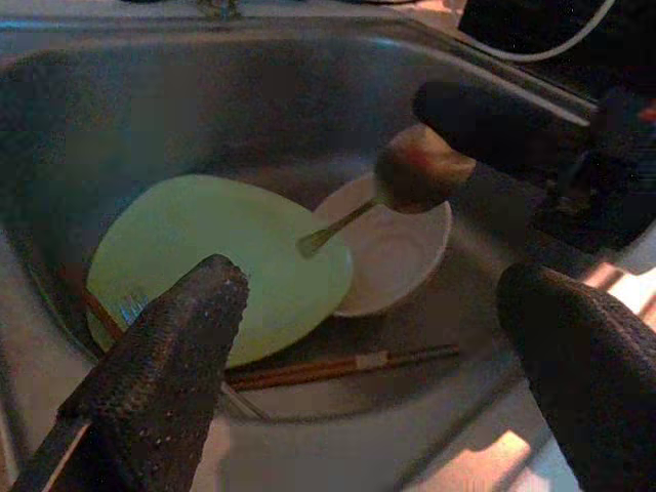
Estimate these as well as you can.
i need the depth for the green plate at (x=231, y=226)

Around 0.426 meters

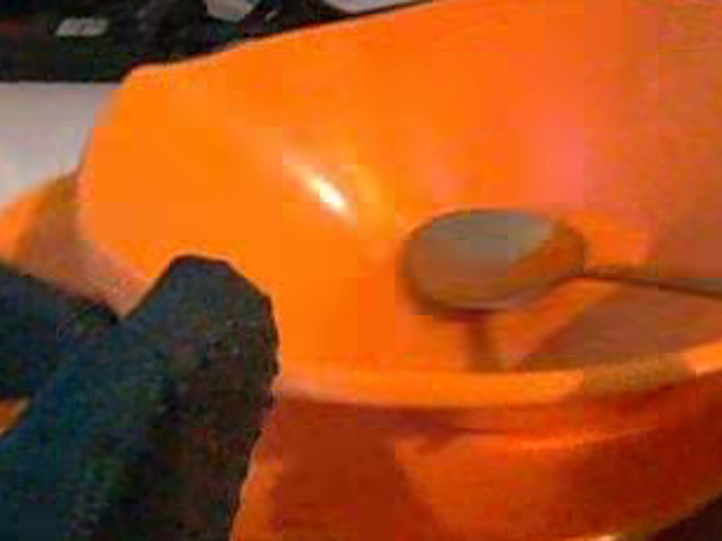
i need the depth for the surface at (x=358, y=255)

Around 0.267 meters

